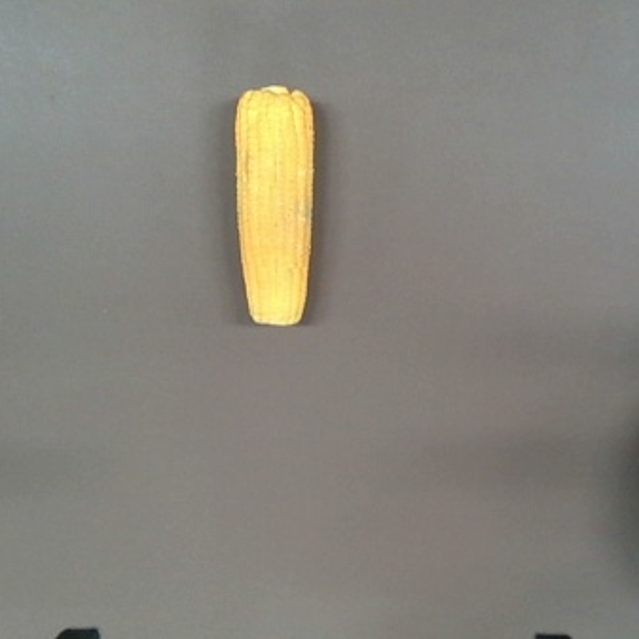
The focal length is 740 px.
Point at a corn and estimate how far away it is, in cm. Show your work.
Pixel: (273, 129)
Edges: (274, 86), (274, 323)
Size in pixels = 323 − 86 = 237 px
True size ≈ 15.2 cm
Distance from the camera = focal length × true size ÷ size in pixels = 740 × 15.2 ÷ 237 = 47.5 cm
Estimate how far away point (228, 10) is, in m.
0.479
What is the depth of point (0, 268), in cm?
51.7
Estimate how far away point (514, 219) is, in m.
0.527
